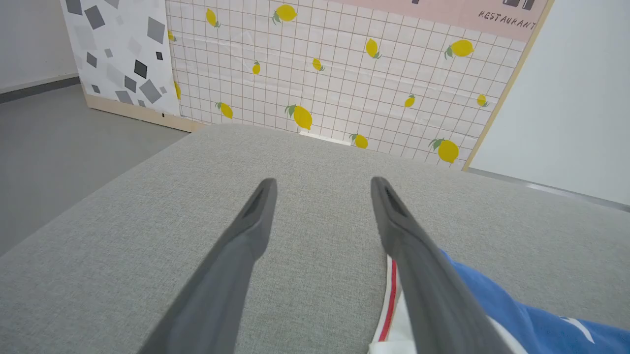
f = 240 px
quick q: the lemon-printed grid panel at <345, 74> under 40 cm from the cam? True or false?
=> false
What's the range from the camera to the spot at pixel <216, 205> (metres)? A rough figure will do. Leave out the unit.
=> 0.28
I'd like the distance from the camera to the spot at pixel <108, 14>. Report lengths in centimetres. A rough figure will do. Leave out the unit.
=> 93
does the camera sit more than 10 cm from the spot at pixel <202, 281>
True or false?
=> false
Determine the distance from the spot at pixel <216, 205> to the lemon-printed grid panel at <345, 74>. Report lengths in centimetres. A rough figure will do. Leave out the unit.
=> 74
